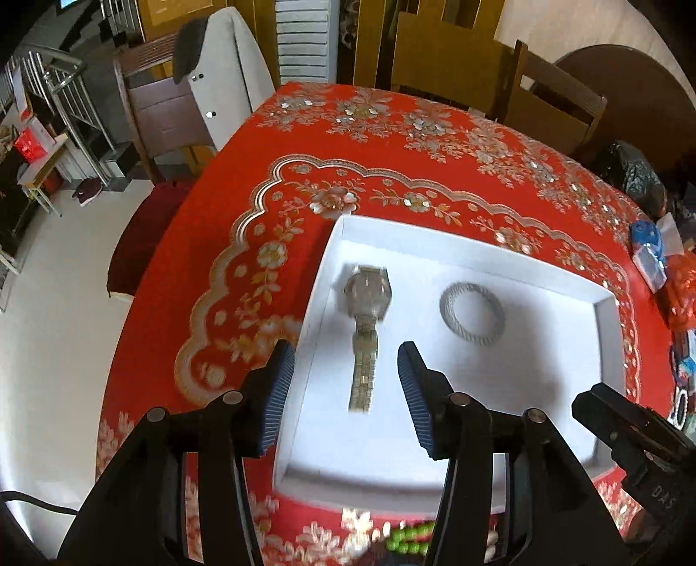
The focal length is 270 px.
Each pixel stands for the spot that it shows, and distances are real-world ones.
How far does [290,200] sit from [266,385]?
212mm

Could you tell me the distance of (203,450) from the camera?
5.4 cm

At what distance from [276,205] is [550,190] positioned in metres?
0.398

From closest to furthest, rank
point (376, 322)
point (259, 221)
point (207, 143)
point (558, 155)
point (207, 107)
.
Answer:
point (376, 322), point (259, 221), point (558, 155), point (207, 107), point (207, 143)

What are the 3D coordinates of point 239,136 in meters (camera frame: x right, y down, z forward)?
(-0.144, -0.205, 0.308)

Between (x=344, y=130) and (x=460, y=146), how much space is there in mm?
167

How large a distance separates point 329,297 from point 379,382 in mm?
77

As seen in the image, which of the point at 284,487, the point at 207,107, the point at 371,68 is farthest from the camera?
the point at 371,68

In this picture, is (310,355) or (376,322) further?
(376,322)

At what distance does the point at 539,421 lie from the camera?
6.1 cm

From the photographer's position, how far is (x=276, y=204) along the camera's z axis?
25.5 centimetres

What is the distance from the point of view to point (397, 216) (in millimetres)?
256

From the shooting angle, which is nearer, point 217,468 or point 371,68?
point 217,468

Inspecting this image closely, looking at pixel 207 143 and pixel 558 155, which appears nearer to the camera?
pixel 558 155

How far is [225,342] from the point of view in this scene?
195 millimetres

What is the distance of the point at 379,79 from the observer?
726mm

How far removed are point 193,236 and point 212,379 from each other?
0.141m

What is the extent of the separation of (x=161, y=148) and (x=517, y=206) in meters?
0.922

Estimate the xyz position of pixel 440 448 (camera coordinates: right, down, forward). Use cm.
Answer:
(2.9, 4.9, 6.7)

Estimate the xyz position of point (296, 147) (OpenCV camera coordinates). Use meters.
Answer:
(-0.060, -0.168, 0.296)

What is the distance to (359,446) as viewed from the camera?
166mm

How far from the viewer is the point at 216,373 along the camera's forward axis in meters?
0.184

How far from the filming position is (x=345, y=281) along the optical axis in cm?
22.0
